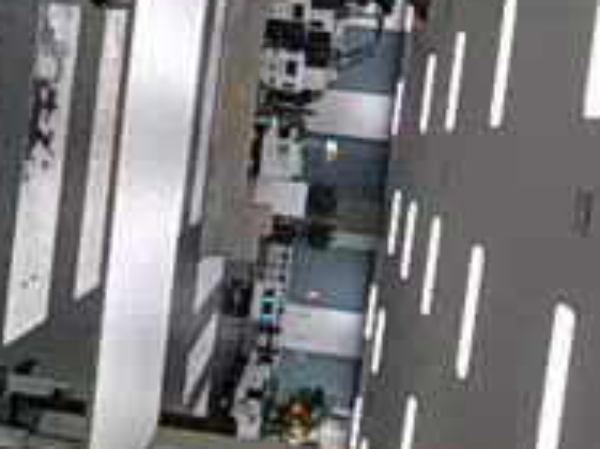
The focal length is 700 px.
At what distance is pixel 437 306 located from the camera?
8.40 meters

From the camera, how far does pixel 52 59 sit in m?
2.63

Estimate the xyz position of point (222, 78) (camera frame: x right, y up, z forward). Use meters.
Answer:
(-0.736, 1.400, 6.538)

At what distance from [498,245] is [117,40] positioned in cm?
398.1

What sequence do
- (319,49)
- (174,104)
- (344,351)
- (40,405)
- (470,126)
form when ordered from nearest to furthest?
(174,104)
(40,405)
(470,126)
(319,49)
(344,351)

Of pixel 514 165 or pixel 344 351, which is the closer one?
pixel 514 165

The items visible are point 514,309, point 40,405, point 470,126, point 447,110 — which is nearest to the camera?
point 40,405

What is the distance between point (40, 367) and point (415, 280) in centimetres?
764.4

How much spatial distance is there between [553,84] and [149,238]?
4338mm

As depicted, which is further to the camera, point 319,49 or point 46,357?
point 319,49

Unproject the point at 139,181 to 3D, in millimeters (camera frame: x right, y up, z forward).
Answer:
(-313, 86, 1344)

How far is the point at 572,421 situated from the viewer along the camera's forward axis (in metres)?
4.13

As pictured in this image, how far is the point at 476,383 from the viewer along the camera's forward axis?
20.844 ft

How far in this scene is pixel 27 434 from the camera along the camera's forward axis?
1.51 metres

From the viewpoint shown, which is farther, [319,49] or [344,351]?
[344,351]

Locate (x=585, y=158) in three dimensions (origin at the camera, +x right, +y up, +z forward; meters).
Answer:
(1.766, 0.415, 4.351)

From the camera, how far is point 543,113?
524.9cm

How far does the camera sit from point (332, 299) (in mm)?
13231

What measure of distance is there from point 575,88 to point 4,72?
3719mm

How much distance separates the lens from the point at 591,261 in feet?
13.53

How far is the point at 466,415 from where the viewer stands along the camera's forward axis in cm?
655.5

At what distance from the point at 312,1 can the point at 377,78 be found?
298.5cm

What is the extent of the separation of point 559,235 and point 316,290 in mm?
8739
